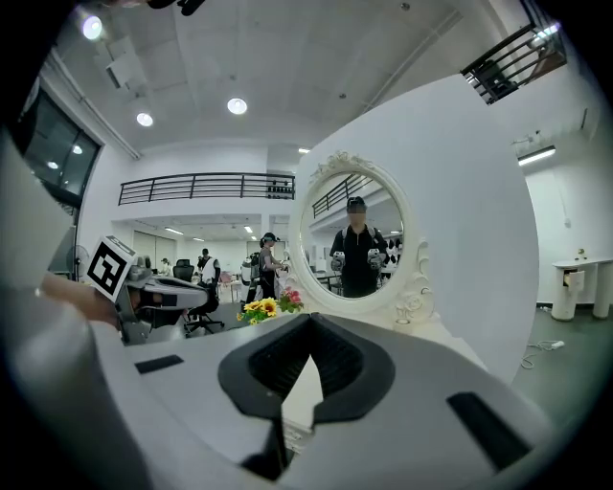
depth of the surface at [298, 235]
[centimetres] The depth is 69.3 cm.
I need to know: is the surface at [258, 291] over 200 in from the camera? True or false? false
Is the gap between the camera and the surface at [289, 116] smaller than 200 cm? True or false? false
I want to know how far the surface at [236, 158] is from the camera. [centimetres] Close to 401.0 cm.
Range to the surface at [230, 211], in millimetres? The surface at [230, 211] sits about 3719 mm away.
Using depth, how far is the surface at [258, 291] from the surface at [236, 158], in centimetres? Approximately 422.8 cm.
